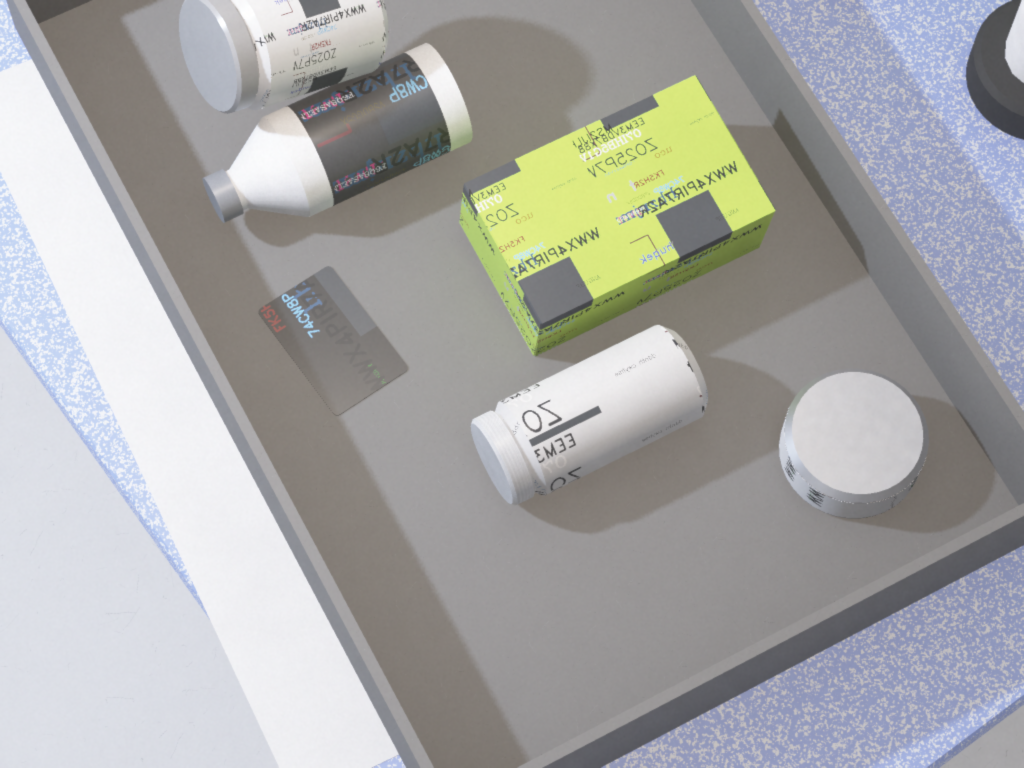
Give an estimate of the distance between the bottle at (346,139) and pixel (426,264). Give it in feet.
0.3
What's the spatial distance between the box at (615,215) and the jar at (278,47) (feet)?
0.7
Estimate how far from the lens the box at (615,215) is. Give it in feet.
4.9
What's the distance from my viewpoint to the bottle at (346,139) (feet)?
4.9
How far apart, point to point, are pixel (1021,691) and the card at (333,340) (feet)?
1.5
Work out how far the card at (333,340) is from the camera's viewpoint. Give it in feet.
5.0
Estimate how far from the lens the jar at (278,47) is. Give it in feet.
4.8
